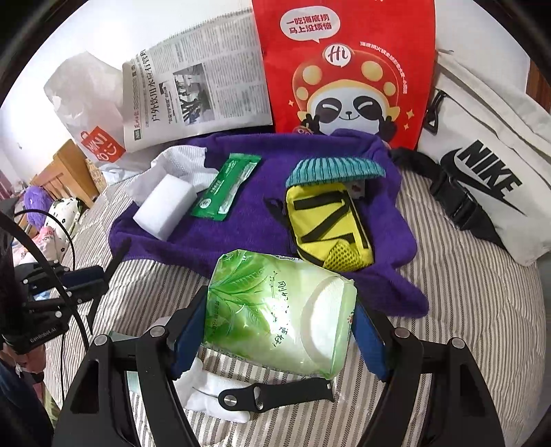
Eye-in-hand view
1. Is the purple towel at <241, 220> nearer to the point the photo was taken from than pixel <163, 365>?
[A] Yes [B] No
B
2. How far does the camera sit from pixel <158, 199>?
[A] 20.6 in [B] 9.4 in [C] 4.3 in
B
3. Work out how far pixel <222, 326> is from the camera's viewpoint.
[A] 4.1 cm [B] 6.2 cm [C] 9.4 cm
C
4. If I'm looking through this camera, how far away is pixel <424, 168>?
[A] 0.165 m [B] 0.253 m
B
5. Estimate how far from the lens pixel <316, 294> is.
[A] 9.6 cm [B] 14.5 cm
A
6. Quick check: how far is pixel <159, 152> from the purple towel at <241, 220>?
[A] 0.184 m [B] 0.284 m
B
